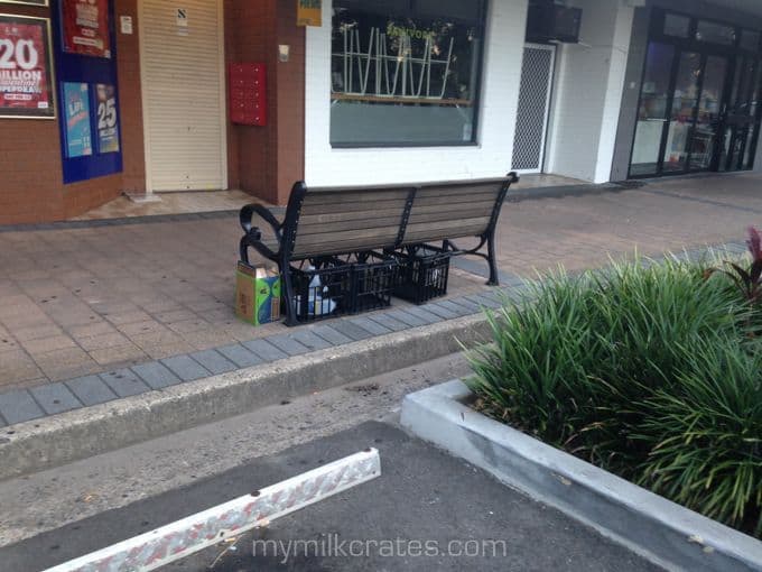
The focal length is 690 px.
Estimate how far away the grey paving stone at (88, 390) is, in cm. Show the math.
Edges: (66, 382), (115, 398)
True size ~ 28.0 cm
Size in the image = sqrt((115 - 66)**2 + (398 - 382)**2) = 52 px
Distance from the camera = focal length * true size / size in the image = 690 * 28.0 / 52 = 371.5 cm
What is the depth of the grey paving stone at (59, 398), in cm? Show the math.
Edges: (30, 389), (82, 406)
True size ~ 28.2 cm
Size in the image = sqrt((82 - 30)**2 + (406 - 389)**2) = 55 px
Distance from the camera = focal length * true size / size in the image = 690 * 28.2 / 55 = 353.8 cm
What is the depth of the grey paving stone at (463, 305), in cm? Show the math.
Edges: (454, 311), (478, 304)
True size ~ 20.7 cm
Size in the image = sqrt((478 - 454)**2 + (311 - 304)**2) = 25 px
Distance from the camera = focal length * true size / size in the image = 690 * 20.7 / 25 = 571.3 cm
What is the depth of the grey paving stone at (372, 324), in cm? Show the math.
Edges: (345, 320), (393, 331)
True size ~ 35.8 cm
Size in the image = sqrt((393 - 345)**2 + (331 - 320)**2) = 49 px
Distance from the camera = focal length * true size / size in the image = 690 * 35.8 / 49 = 504.1 cm
